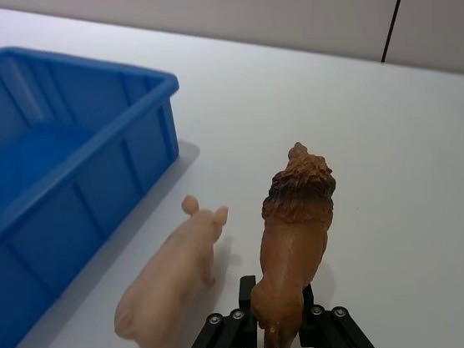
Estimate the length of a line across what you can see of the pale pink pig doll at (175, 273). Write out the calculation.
Actual size ≈ 8.0 cm
Endpoints: (140, 346), (206, 210)
Size in pixels = √((206 - 140)² + (346 - 210)²) = 151 px
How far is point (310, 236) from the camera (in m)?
0.15
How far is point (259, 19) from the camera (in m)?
0.47
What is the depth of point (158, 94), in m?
0.24
